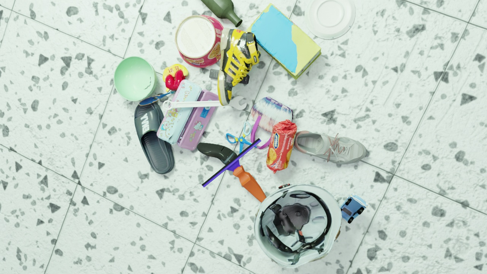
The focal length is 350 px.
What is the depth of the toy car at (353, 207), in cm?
106.4
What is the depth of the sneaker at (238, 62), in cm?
107.9
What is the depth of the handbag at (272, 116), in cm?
113.7
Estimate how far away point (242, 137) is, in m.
1.151
